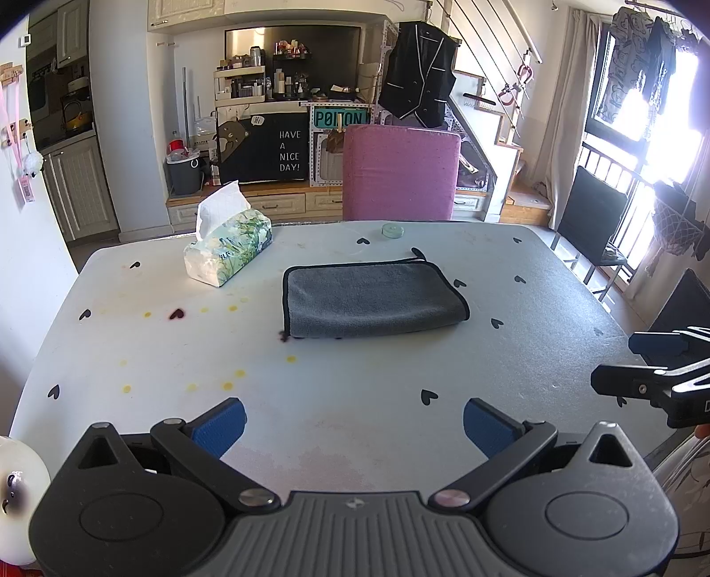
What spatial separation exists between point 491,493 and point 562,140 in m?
3.281

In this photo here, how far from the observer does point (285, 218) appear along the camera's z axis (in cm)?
219.5

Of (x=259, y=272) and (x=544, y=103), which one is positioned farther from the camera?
(x=544, y=103)

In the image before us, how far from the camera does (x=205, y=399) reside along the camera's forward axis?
0.401 meters

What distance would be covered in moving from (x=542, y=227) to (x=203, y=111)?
3023 mm

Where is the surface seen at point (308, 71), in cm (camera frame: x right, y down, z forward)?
(-30.8, -172.7, 177.9)

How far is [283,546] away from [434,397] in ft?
1.342

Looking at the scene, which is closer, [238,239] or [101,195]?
[238,239]

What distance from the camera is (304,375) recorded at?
445mm

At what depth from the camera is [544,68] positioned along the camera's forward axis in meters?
1.894

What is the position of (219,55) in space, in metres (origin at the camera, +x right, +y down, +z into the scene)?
(-0.942, -1.880, 1.612)

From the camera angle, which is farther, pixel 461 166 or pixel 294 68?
pixel 461 166

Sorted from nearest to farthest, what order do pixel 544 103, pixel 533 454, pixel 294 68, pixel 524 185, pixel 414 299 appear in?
pixel 533 454 < pixel 414 299 < pixel 294 68 < pixel 544 103 < pixel 524 185

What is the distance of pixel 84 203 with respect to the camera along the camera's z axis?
1712 millimetres

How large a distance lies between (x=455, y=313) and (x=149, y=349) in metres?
0.490

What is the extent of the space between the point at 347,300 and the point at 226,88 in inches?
76.84

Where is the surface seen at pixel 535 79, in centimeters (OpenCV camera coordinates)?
(161.3, -215.2, 199.2)

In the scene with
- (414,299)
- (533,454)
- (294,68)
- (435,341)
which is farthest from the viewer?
(294,68)

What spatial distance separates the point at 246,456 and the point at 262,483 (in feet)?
0.130

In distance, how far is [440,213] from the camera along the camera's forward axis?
6.946ft

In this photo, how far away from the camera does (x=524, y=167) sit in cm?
264.7

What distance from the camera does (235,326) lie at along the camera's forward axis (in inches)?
19.61

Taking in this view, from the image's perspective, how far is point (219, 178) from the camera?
1.975m
